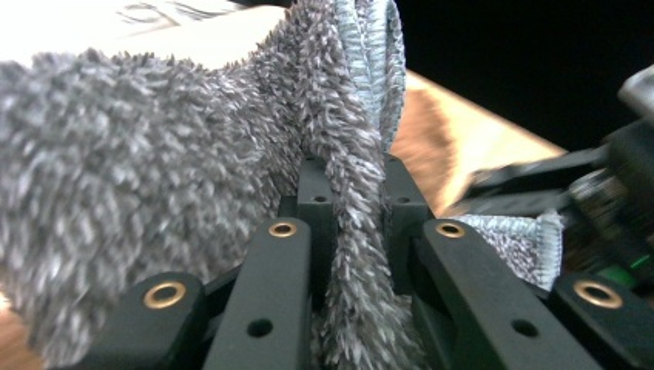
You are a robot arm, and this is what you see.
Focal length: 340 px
(1) From where this photo was taken, how far away is the surface at (398, 304), in mm?
Solution: 82 mm
(2) distance camera the surface at (363, 151)
Answer in mm.
Solution: 96 mm
(3) Report the depth value at the surface at (202, 14). Answer in mm.
Solution: 1876 mm
(4) Is the surface at (222, 127) in excess of 96 mm from the lens? (Y/N)
Solution: Y
(5) How far into the scene is the surface at (324, 312), counting from the camera, in mm?
Solution: 85 mm
(6) Is the surface at (360, 60) nearer than 80 mm to the camera or not? (Y/N)
Solution: N
